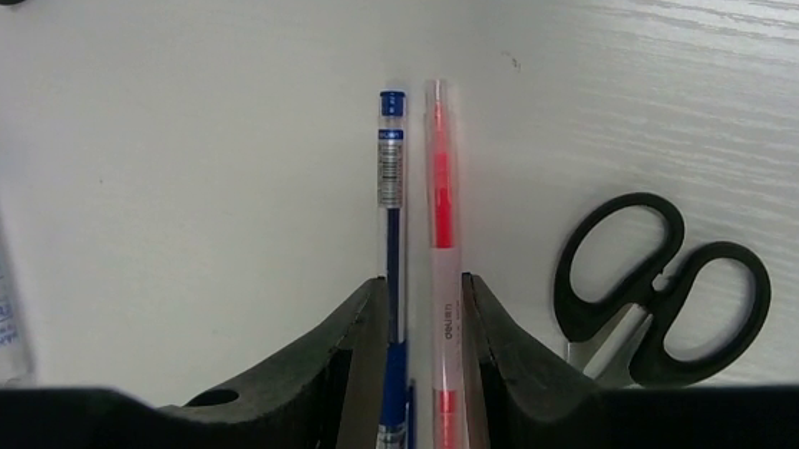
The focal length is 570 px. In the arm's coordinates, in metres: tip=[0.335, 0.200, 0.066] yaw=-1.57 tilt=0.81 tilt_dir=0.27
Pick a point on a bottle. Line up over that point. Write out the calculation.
Bottle: pixel (5, 350)
Spot straight below the gripper: (457, 263)
Offset right in the image ≈ -0.202 m
Offset up in the image ≈ -0.045 m
Image right, in the arm's axes = (cos(yaw), sin(yaw)) = (cos(-1.57), sin(-1.57)) = (0.001, -1.000)
Image up, in the arm's axes = (-sin(yaw), cos(yaw)) = (1.000, 0.001)
Move = offset right × image right + offset up × image up = -0.202 × (0.001, -1.000) + (-0.045) × (1.000, 0.001) = (-0.045, 0.202) m
Target = tip + move = (0.335, 0.200) + (-0.045, 0.202) = (0.290, 0.402) m
Length of the move = √((-0.045)² + 0.202²) = 0.207 m
Lined up to begin with (within 0.02 m)? 0.207 ≥ 0.02, so no
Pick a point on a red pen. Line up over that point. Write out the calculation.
Red pen: pixel (442, 164)
Spot straight below the gripper: (457, 263)
Offset right in the image ≈ -0.004 m
Offset up in the image ≈ 0.032 m
Image right, in the arm's axes = (cos(yaw), sin(yaw)) = (cos(-1.57), sin(-1.57)) = (0.001, -1.000)
Image up, in the arm's axes = (-sin(yaw), cos(yaw)) = (1.000, 0.001)
Move = offset right × image right + offset up × image up = -0.004 × (0.001, -1.000) + 0.032 × (1.000, 0.001) = (0.032, 0.004) m
Target = tip + move = (0.335, 0.200) + (0.032, 0.004) = (0.367, 0.204) m
Length of the move = √(0.032² + 0.004²) = 0.032 m
Lined up to begin with (within 0.02 m)? 0.032 ≥ 0.02, so no
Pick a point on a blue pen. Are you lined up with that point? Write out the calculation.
Blue pen: pixel (398, 418)
Spot straight below the gripper: (457, 263)
Offset right in the image ≈ -0.022 m
Offset up in the image ≈ -0.054 m
Image right, in the arm's axes = (cos(yaw), sin(yaw)) = (cos(-1.57), sin(-1.57)) = (0.001, -1.000)
Image up, in the arm's axes = (-sin(yaw), cos(yaw)) = (1.000, 0.001)
Move = offset right × image right + offset up × image up = -0.022 × (0.001, -1.000) + (-0.054) × (1.000, 0.001) = (-0.054, 0.022) m
Target = tip + move = (0.335, 0.200) + (-0.054, 0.022) = (0.281, 0.222) m
Length of the move = √((-0.054)² + 0.022²) = 0.058 m
Lined up (within 0.02 m)? 0.058 ≥ 0.02, so no
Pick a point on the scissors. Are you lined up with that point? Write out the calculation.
Scissors: pixel (643, 362)
Spot straight below the gripper: (457, 263)
Offset right in the image ≈ 0.058 m
Offset up in the image ≈ -0.029 m
Image right, in the arm's axes = (cos(yaw), sin(yaw)) = (cos(-1.57), sin(-1.57)) = (0.001, -1.000)
Image up, in the arm's axes = (-sin(yaw), cos(yaw)) = (1.000, 0.001)
Move = offset right × image right + offset up × image up = 0.058 × (0.001, -1.000) + (-0.029) × (1.000, 0.001) = (-0.029, -0.058) m
Target = tip + move = (0.335, 0.200) + (-0.029, -0.058) = (0.306, 0.142) m
Length of the move = √((-0.029)² + (-0.058)²) = 0.065 m
Lined up (within 0.02 m)? 0.065 ≥ 0.02, so no
